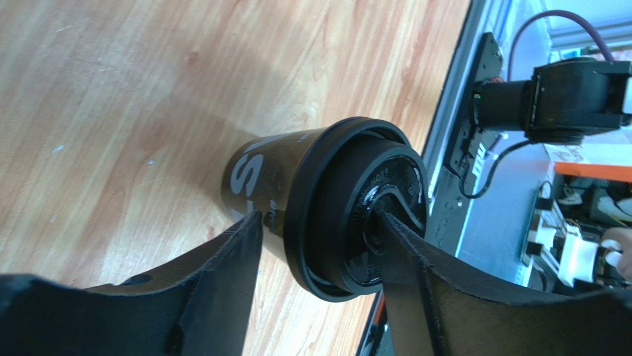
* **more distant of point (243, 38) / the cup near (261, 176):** Point (243, 38).
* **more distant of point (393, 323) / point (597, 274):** Point (597, 274).
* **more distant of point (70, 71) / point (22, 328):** Point (70, 71).
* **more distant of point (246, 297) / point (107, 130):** Point (107, 130).
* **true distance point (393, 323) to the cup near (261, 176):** 90 mm.
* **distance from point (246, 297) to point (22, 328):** 87 mm.
